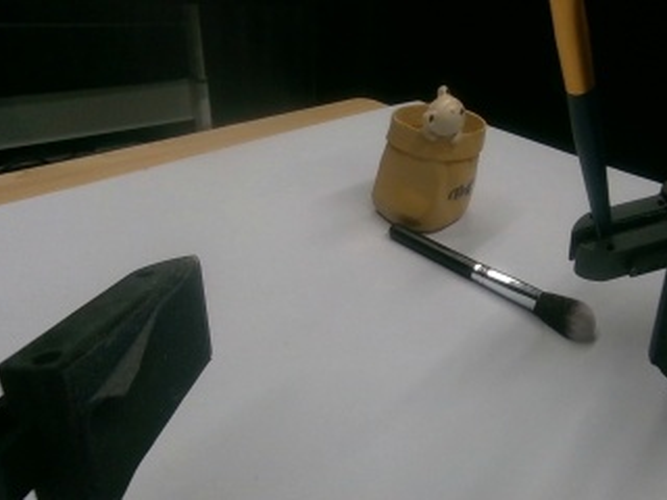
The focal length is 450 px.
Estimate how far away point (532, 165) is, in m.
0.490
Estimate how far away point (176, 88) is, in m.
1.615
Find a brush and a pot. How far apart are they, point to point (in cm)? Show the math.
Brush: pixel (492, 282), depth ~ 29.6 cm
Pot: pixel (430, 169), depth ~ 32.0 cm
Difference across the image ~ 8.7 cm
Depth difference = 32.0 - 29.6 = 2.4 cm
Total distance = sqrt(difference across the image**2 + depth difference**2) = sqrt(8.7**2 + 2.4**2) = 9.0 cm
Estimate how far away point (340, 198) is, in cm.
38.3
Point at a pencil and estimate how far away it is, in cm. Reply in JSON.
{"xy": [580, 82], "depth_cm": 12.0}
